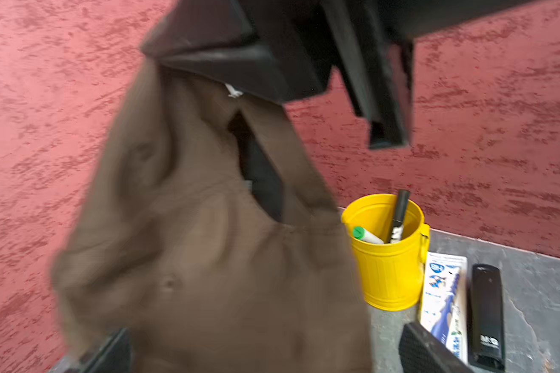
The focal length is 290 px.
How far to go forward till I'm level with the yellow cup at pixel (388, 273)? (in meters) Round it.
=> About 0.20 m along the axis.
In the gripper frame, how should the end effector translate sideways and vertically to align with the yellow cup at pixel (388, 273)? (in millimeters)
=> It's 152 mm right and 172 mm down.
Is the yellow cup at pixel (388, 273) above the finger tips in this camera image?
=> Yes.
